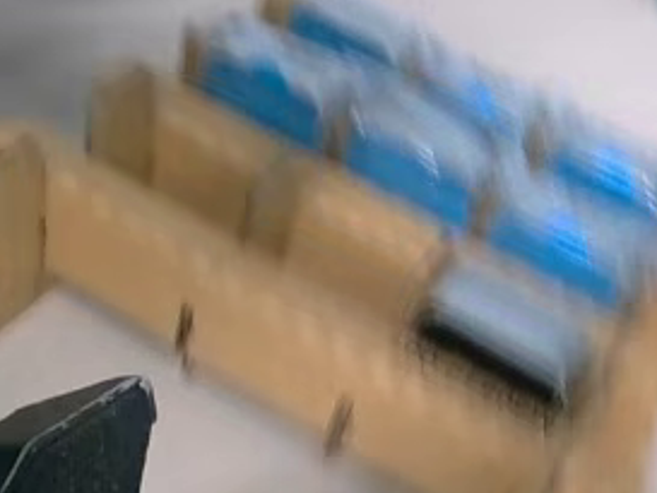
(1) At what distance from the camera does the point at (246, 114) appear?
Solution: 27.3 cm
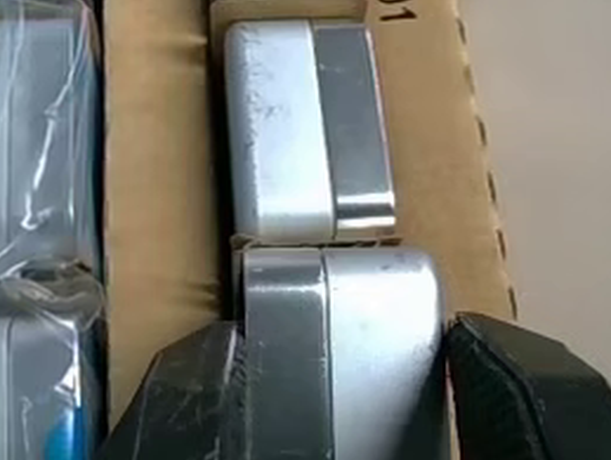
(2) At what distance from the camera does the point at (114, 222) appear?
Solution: 13.3 cm
